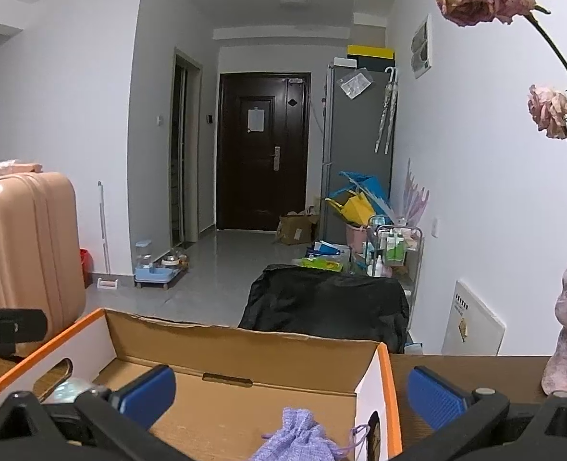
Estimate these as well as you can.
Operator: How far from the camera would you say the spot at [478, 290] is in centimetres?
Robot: 108.8 cm
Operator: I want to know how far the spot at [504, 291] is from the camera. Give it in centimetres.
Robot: 91.4 cm
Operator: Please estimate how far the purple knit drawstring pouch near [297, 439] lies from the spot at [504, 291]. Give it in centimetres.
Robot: 94.0 cm
